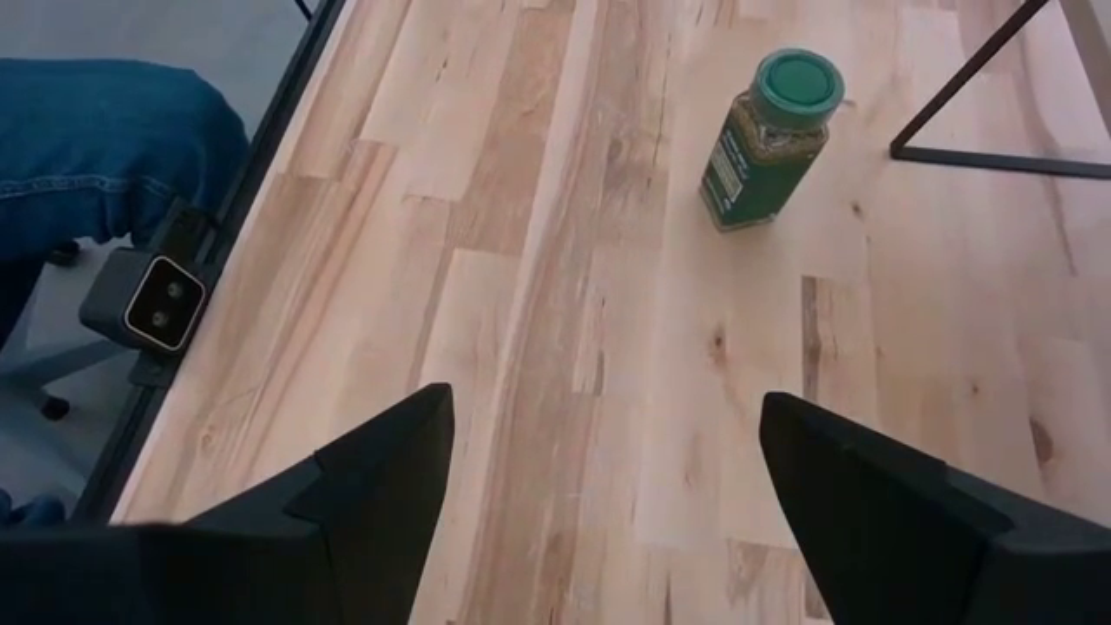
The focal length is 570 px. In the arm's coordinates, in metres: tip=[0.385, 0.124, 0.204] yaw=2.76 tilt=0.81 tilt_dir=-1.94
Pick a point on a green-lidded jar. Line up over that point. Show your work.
Green-lidded jar: pixel (773, 138)
Where the gripper would land: (582, 524)
Offset right in the picture ≈ 0.101 m
Offset up in the picture ≈ 0.184 m
Picture right, in the arm's axes = (cos(yaw), sin(yaw)) = (cos(2.76), sin(2.76)) = (-0.928, 0.372)
Picture up, in the arm's axes = (-sin(yaw), cos(yaw)) = (-0.372, -0.928)
Move = offset right × picture right + offset up × picture up = 0.101 × (-0.928, 0.372) + 0.184 × (-0.372, -0.928) = (-0.162, -0.133) m
New position = tip + move = (0.385, 0.124) + (-0.162, -0.133) = (0.223, -0.009) m
Length of the move = √((-0.162)² + (-0.133)²) = 0.210 m
Lined up already (within 0.02 m)? 0.210 ≥ 0.02, so no
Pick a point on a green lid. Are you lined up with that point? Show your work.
Green lid: pixel (795, 92)
Where the gripper would land: (582, 524)
Offset right in the picture ≈ 0.106 m
Offset up in the picture ≈ 0.192 m
Picture right, in the arm's axes = (cos(yaw), sin(yaw)) = (cos(2.76), sin(2.76)) = (-0.928, 0.372)
Picture up, in the arm's axes = (-sin(yaw), cos(yaw)) = (-0.372, -0.928)
Move = offset right × picture right + offset up × picture up = 0.106 × (-0.928, 0.372) + 0.192 × (-0.372, -0.928) = (-0.170, -0.139) m
New position = tip + move = (0.385, 0.124) + (-0.170, -0.139) = (0.215, -0.015) m
Length of the move = √((-0.170)² + (-0.139)²) = 0.220 m
Lined up (within 0.02 m)? 0.220 ≥ 0.02, so no
